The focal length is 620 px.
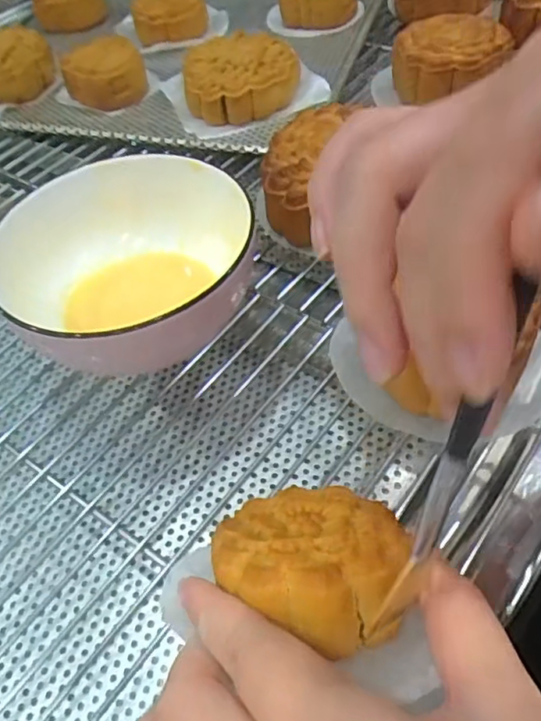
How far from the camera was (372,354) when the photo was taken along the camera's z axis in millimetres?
150

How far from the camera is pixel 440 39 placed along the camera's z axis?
15.77 inches

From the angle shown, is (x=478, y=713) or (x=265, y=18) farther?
(x=265, y=18)

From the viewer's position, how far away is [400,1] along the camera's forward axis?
497mm

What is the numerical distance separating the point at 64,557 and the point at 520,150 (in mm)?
240

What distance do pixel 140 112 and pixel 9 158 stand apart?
4.16 inches

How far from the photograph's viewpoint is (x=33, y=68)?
47.7 centimetres

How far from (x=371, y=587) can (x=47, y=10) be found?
22.21 inches

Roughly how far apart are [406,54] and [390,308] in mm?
316

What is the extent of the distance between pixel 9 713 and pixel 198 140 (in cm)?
34.1

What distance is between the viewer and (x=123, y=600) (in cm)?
25.1

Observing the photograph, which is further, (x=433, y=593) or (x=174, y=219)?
(x=174, y=219)

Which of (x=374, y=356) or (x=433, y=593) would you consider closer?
(x=374, y=356)

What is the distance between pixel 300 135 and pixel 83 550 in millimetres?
239

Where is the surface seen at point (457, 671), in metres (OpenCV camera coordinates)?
(0.047, 0.078, 0.154)

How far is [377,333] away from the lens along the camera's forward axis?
0.489ft

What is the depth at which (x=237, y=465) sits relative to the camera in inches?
11.29

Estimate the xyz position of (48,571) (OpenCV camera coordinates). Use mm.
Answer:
(-97, 92, 264)

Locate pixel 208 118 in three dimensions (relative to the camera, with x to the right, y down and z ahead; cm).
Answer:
(-4.2, -16.5, 43.4)

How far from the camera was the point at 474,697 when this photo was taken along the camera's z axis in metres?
0.146

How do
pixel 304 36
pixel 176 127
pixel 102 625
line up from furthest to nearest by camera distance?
1. pixel 304 36
2. pixel 176 127
3. pixel 102 625

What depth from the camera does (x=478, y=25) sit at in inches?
16.19

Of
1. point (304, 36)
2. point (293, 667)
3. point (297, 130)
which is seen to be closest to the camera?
point (293, 667)
